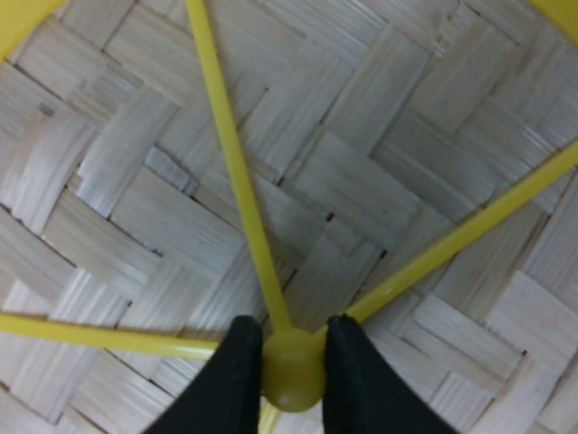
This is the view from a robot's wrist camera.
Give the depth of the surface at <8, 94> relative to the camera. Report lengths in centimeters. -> 15.0 cm.
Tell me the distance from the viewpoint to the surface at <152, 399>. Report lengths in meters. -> 0.150 m.
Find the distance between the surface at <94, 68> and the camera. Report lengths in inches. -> 6.0 in.
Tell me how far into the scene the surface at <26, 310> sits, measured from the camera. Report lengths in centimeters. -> 15.3 cm.
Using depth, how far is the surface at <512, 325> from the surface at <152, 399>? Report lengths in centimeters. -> 10.0 cm.
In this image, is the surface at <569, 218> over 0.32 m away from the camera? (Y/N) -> N.
